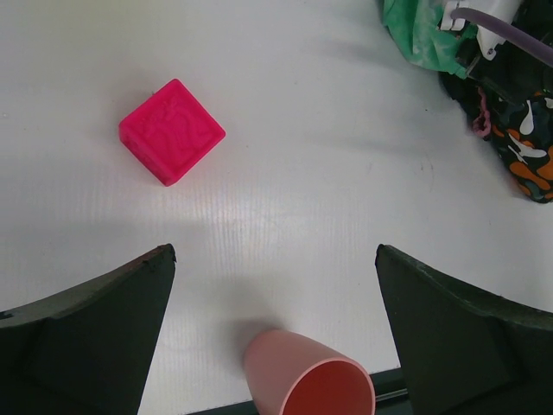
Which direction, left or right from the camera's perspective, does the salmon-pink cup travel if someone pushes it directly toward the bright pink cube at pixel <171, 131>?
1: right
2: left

2

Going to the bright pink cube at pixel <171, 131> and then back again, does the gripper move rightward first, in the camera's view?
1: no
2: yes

1

